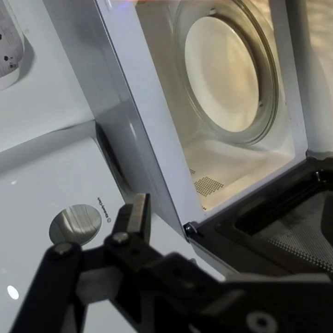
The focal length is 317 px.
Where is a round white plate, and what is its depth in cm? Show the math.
Location: (221, 74)
Edges: (201, 17), (242, 130)
Size in the image = sqrt((242 - 201)^2 + (130 - 17)^2) = 120 px
True size ≈ 19.2 cm
Distance from the camera = focal length * true size / size in the image = 317 * 19.2 / 120 = 50.7 cm
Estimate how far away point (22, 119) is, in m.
0.551
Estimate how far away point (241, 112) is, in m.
0.521
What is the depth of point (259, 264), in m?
0.308
